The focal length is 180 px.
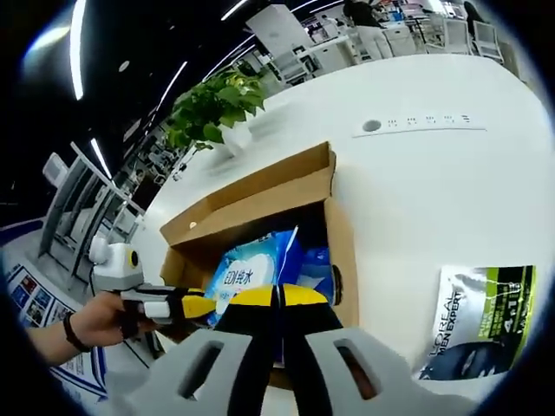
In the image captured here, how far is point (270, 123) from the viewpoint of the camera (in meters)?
0.63

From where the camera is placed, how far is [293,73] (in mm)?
2484

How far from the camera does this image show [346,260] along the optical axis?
5.51 inches

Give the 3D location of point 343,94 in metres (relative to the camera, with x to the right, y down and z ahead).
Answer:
(0.202, -0.341, 0.464)

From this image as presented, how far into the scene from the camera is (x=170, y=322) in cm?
16.9

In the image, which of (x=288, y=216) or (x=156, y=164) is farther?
(x=156, y=164)

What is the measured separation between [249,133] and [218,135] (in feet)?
0.62

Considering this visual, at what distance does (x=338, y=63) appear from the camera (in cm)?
204.5

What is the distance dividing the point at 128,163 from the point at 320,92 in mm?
6366

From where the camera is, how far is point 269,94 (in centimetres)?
415.9

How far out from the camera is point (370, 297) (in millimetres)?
157

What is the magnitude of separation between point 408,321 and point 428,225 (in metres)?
0.11

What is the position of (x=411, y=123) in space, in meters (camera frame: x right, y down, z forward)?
(0.250, -0.153, 0.251)

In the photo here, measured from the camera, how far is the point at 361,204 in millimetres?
233

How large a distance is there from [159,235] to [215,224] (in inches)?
22.65

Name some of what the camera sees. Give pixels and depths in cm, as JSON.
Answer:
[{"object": "plant", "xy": [217, 103], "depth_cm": 45.7}]

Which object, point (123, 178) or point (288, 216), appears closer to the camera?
point (288, 216)

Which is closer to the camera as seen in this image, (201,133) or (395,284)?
(395,284)
